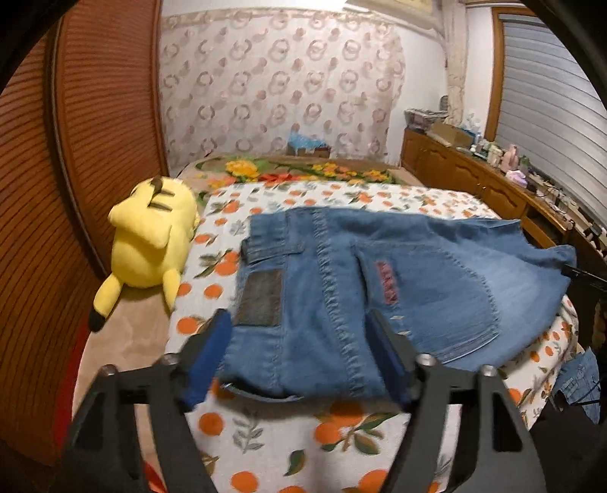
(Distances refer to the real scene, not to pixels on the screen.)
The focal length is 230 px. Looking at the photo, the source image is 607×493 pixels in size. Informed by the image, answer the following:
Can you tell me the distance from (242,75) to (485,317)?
2142 mm

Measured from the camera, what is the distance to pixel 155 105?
0.822m

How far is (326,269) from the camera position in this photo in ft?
0.736

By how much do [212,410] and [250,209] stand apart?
0.957 ft

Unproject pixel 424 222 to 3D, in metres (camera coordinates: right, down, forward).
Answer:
(0.170, -0.045, 0.280)

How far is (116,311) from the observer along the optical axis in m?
0.442

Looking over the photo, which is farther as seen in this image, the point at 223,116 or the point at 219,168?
the point at 223,116

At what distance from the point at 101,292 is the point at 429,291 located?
0.639 meters

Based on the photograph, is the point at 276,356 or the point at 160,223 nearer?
the point at 276,356

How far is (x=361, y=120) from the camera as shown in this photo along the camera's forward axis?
6.128 ft

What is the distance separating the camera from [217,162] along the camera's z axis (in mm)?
1218

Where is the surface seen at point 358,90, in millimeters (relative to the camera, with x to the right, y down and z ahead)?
(549, -1486, 1680)

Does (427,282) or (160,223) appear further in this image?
(160,223)

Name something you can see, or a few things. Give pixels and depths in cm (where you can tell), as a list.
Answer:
- jeans (342, 288): 20.9 cm
- slatted wooden wardrobe door (76, 171)
- yellow plush toy (152, 243): 44.8 cm
- white sheet (266, 436): 12.9 cm

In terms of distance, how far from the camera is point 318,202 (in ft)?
1.287

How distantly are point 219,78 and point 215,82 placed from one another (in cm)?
4.9

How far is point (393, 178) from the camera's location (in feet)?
4.345

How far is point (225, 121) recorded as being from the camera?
5.699ft
